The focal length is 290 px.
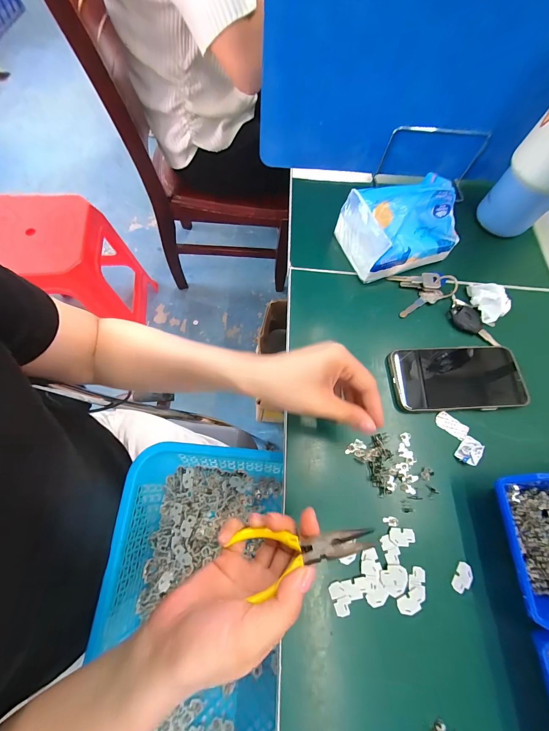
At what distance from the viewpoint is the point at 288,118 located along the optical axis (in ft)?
1.449

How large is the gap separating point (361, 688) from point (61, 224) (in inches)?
41.61

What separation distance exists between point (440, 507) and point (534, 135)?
0.473m

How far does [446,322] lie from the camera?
1.272 feet

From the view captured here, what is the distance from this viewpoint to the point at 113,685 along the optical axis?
0.181 m

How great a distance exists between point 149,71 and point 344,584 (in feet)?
3.073

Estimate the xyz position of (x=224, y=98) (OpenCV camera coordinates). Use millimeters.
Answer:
(-113, -607, 650)

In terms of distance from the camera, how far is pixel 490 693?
255 millimetres

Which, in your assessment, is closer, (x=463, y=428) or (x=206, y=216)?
(x=463, y=428)

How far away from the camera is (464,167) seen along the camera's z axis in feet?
1.535

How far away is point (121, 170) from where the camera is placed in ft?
4.782

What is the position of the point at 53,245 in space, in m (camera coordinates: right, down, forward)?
(-0.603, -0.328, 0.780)

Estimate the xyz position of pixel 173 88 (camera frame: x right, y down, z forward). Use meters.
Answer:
(-0.218, -0.600, 0.620)

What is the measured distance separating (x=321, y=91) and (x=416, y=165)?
0.614ft

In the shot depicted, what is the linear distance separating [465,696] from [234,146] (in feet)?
3.281

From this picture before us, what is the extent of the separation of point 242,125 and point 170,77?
0.566ft

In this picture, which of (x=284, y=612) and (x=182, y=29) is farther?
(x=182, y=29)

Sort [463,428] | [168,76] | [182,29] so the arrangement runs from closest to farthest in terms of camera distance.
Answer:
1. [463,428]
2. [182,29]
3. [168,76]

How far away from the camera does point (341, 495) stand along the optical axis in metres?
0.309

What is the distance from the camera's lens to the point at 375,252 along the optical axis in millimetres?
357

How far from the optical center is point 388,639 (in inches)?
10.09

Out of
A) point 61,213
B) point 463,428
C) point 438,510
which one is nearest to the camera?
point 438,510

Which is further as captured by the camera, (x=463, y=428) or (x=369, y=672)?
(x=463, y=428)
